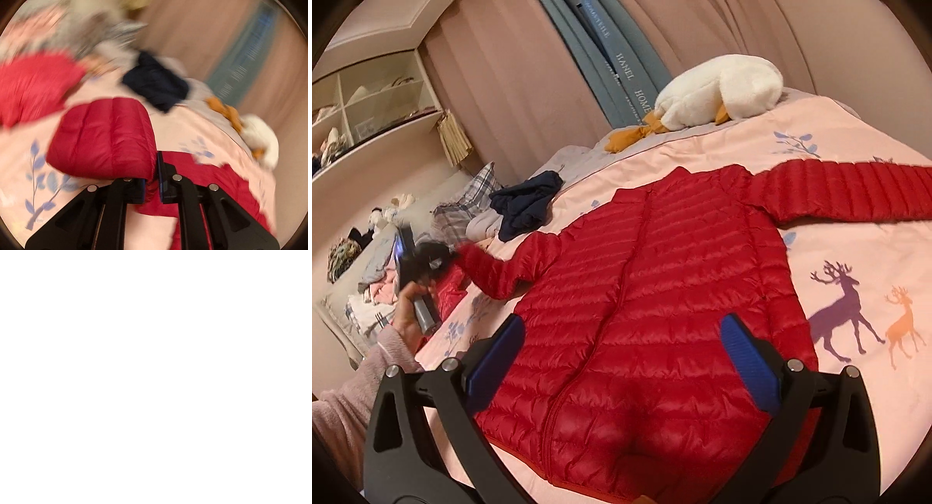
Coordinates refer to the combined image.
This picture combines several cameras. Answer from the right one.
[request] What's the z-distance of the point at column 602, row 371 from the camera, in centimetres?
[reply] about 19.5 centimetres
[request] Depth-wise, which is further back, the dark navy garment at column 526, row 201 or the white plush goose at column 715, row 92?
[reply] the dark navy garment
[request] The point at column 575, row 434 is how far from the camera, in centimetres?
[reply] about 14.0 centimetres
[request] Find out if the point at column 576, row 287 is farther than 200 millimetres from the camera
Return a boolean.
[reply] true
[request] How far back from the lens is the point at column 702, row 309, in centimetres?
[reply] about 21.4 centimetres
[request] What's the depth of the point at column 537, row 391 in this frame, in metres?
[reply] about 0.201 metres
